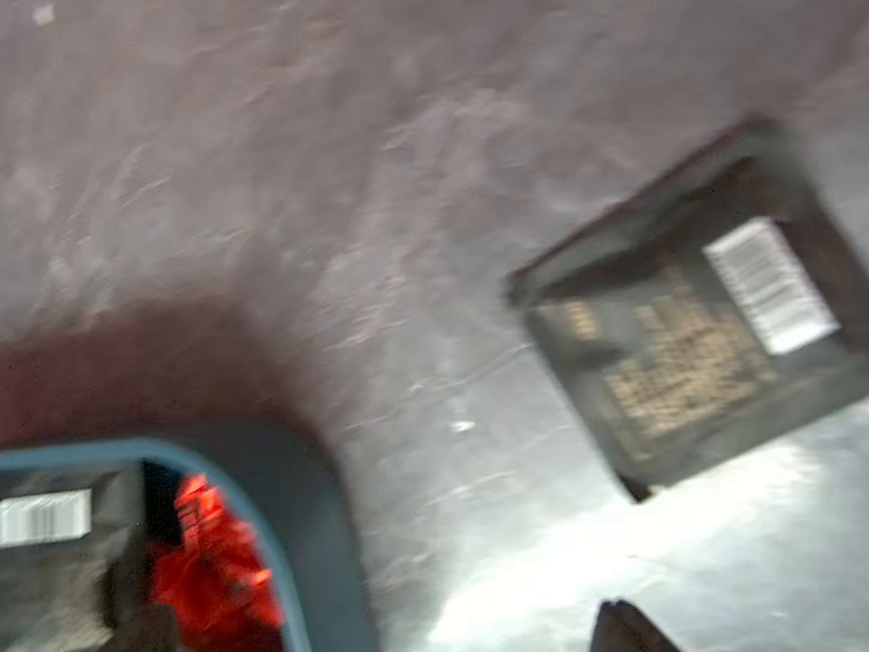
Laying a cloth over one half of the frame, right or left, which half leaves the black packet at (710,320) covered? right
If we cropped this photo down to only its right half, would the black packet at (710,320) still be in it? yes
